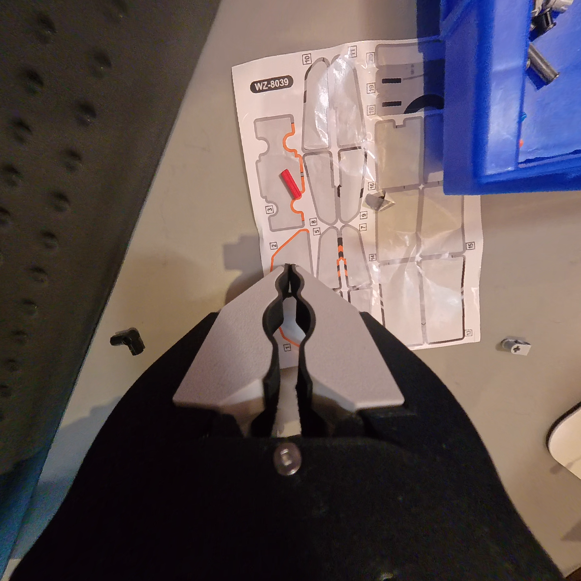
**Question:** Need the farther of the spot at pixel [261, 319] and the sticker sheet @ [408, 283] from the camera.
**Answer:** The sticker sheet @ [408, 283]

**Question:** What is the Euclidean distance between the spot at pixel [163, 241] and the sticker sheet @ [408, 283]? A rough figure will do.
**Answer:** About 156 millimeters

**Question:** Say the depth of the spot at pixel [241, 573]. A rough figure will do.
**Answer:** About 37 millimeters

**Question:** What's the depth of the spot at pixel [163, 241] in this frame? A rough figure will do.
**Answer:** About 149 millimeters

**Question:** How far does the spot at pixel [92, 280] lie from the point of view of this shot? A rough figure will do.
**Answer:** About 142 millimeters

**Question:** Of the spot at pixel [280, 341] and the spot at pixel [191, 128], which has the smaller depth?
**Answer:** The spot at pixel [191, 128]

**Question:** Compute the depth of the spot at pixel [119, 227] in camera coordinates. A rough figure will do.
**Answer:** About 136 millimeters

